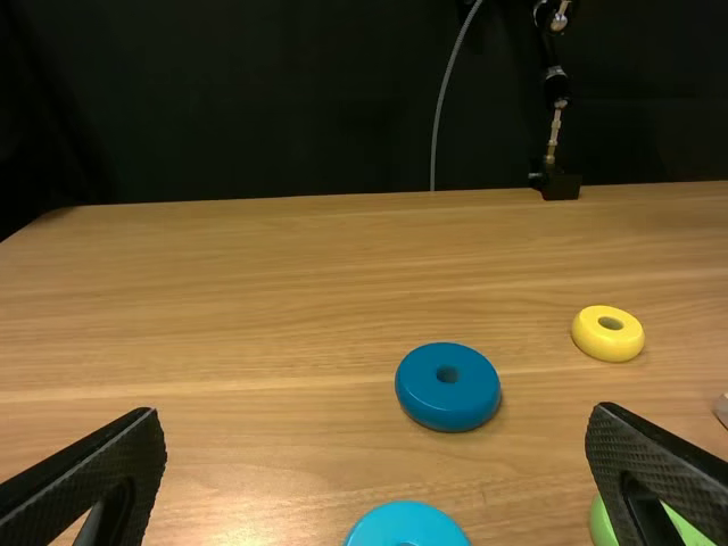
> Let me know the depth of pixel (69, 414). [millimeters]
288mm
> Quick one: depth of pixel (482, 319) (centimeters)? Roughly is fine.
36cm
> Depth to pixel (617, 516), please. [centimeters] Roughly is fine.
7cm
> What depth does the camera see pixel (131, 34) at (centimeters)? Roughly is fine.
58cm
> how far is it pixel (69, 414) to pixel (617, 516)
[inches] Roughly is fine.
13in
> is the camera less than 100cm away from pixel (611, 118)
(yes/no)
yes
